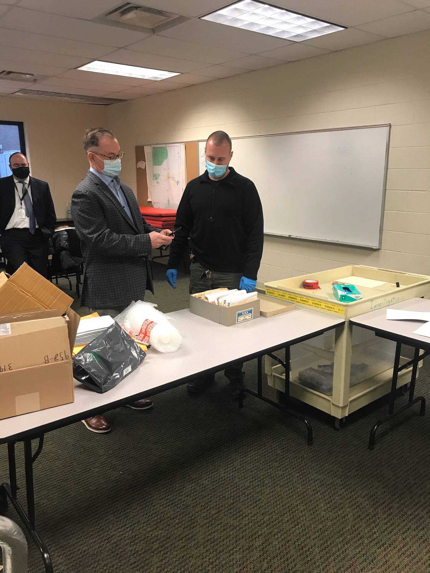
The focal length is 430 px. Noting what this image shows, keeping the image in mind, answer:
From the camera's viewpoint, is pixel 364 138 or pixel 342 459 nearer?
pixel 342 459

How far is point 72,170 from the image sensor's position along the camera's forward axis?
7.25m

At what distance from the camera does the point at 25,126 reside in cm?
670

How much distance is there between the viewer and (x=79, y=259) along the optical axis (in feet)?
16.1

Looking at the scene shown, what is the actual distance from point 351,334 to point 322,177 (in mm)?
2452

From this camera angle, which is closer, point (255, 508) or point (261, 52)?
point (255, 508)

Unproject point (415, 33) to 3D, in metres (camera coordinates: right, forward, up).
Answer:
(1.56, 3.39, 1.98)

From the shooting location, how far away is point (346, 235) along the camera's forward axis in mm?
4199

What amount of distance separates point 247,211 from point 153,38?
199cm

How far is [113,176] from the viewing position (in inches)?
87.8

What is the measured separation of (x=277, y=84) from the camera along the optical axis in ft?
14.9

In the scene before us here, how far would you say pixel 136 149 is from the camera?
6.93m

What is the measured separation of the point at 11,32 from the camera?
10.9 ft

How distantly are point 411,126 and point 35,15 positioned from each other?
2.95 meters

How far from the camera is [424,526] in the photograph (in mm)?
1733

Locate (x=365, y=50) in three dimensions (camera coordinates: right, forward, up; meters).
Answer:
(1.29, 3.73, 2.03)

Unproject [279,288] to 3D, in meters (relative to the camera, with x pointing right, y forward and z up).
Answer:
(0.37, 2.49, -0.01)

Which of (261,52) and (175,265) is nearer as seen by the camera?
(175,265)

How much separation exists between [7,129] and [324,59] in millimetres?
5002

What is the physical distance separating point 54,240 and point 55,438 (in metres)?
2.99

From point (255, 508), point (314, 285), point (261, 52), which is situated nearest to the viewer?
point (255, 508)

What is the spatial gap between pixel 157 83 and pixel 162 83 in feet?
0.28

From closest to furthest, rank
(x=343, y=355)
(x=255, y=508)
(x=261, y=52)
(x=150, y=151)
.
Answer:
(x=255, y=508), (x=343, y=355), (x=261, y=52), (x=150, y=151)
